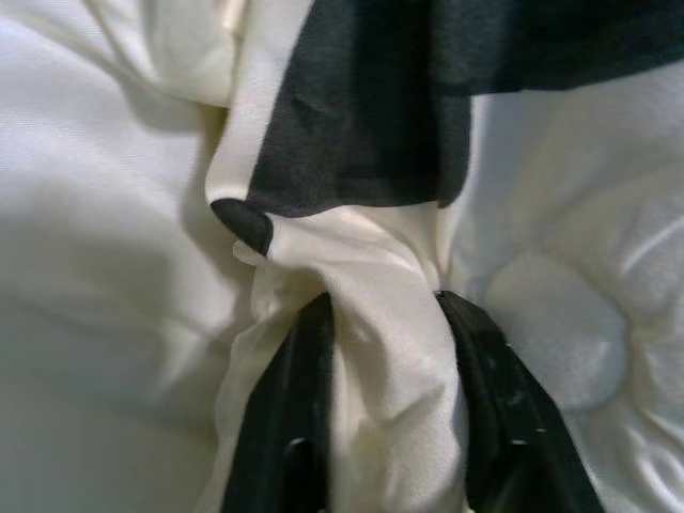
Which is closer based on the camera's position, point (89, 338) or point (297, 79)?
point (297, 79)

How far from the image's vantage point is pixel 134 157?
10.2 centimetres

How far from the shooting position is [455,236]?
0.322 ft

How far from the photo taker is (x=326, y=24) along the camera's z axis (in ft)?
0.252

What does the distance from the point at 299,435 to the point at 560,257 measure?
0.195 ft

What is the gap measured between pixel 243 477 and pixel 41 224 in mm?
81

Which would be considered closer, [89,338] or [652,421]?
[652,421]

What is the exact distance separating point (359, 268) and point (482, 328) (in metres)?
0.028

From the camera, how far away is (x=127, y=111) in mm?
96

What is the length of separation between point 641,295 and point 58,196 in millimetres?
124

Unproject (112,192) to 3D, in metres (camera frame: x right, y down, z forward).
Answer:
(-0.055, -0.014, 0.103)

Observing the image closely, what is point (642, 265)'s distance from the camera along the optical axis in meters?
0.070

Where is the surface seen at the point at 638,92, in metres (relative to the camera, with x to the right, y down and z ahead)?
(0.046, -0.024, 0.066)

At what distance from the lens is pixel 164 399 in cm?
12.4

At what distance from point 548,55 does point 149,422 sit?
13.4 centimetres

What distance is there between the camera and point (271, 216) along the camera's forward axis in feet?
0.313

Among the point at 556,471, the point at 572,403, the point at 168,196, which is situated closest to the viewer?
the point at 556,471

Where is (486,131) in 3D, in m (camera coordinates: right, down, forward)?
(0.028, -0.023, 0.083)

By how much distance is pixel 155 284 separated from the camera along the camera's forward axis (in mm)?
114

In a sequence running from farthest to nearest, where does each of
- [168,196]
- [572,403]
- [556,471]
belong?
1. [168,196]
2. [572,403]
3. [556,471]

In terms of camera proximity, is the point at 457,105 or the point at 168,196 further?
the point at 168,196

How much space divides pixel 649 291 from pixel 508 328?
2.9cm

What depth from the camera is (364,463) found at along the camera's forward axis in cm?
7.8
